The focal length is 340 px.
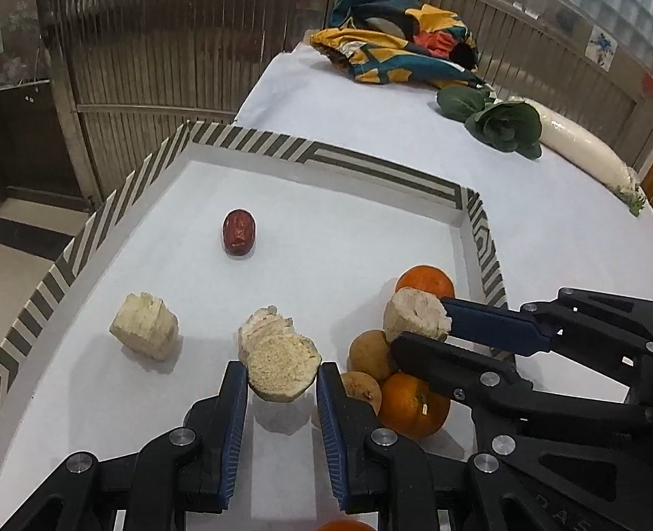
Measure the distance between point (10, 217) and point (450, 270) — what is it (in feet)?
6.020

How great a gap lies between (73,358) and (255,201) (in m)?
0.154

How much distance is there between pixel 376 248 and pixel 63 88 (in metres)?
1.038

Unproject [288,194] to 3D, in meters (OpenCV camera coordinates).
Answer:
(-0.026, -0.051, 0.241)

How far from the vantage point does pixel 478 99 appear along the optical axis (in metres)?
0.417

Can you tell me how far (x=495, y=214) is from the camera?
29.0 cm

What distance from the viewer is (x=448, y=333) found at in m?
0.156

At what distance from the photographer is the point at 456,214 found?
9.81 inches

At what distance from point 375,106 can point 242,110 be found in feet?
0.529

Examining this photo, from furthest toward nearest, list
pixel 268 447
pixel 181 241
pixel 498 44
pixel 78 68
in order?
pixel 78 68, pixel 498 44, pixel 181 241, pixel 268 447

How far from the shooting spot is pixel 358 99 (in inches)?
15.80

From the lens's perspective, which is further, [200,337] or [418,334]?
[200,337]

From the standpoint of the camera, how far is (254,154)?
0.242 metres

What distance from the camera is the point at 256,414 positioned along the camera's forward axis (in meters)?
0.139

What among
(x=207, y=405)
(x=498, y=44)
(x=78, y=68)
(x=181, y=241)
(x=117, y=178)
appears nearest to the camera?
(x=207, y=405)

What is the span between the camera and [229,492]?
0.066 m

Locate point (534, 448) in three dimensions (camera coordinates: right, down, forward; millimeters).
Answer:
(59, 47, 71)

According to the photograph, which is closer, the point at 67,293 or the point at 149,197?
the point at 67,293

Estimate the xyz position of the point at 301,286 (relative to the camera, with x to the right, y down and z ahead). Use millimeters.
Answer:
(-14, 12, 191)

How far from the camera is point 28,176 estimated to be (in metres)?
1.096

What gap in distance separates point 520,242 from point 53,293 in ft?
1.111

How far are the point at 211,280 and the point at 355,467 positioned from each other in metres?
0.137

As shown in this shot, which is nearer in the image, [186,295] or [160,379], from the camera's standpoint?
[160,379]
